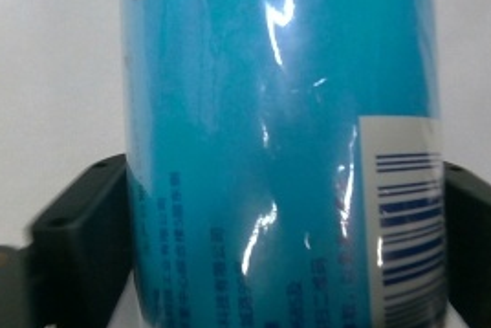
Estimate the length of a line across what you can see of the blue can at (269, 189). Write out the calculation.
Physical size ≈ 5.6 cm
Opposite edges: (133, 194), (441, 184)
Apparent size = √((441 − 133)² + (194 − 184)²) = 308 px
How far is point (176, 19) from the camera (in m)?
0.065
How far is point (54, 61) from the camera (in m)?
0.107
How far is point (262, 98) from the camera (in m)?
0.062
